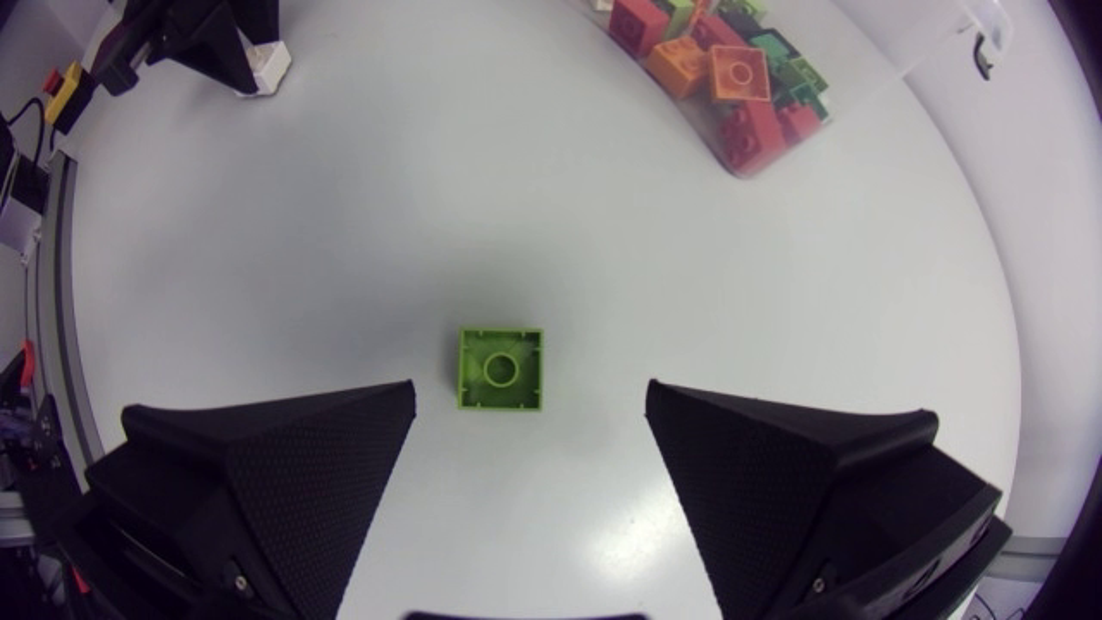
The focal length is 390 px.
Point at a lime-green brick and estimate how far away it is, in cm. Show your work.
Location: (501, 372)
Endpoints: (457, 369), (541, 369)
Span in pixels = 541 - 457 = 84 px
Real span ~ 3.3 cm
Depth = focal length * real span / span in pixels = 390 * 3.3 / 84 = 15.3 cm
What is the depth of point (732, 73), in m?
0.150
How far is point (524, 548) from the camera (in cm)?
14.7
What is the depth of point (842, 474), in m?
0.036
